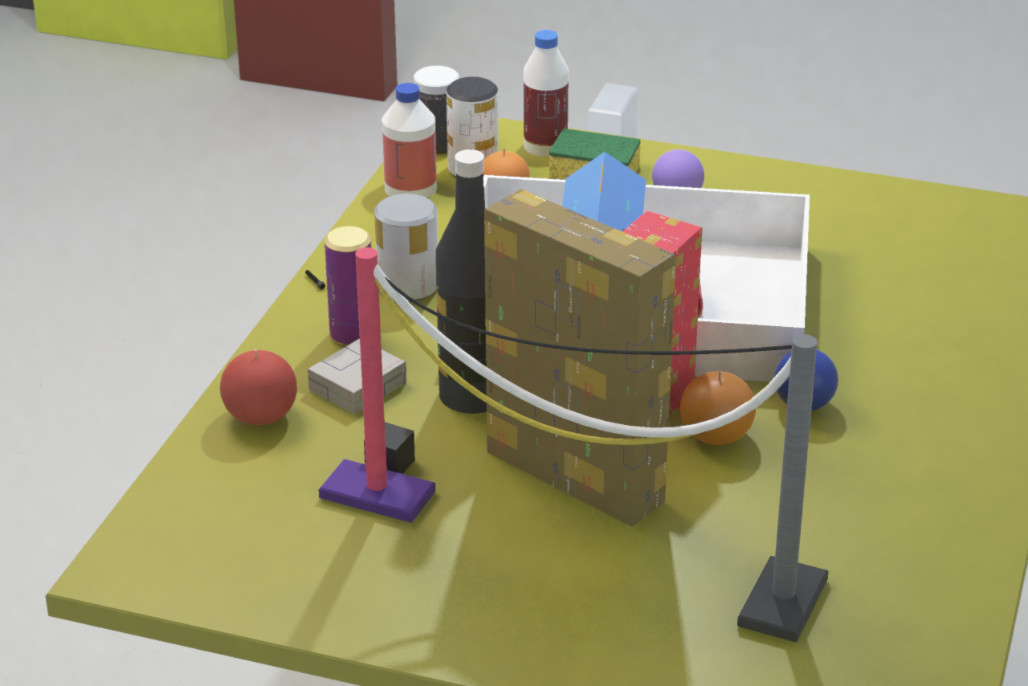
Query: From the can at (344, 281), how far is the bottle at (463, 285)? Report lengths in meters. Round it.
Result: about 0.2 m
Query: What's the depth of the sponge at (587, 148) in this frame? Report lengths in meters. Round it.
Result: about 2.9 m
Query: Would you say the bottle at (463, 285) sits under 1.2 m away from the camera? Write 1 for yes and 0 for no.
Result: 0
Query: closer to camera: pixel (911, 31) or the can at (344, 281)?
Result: the can at (344, 281)
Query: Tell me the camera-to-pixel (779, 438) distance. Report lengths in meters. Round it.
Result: about 2.4 m
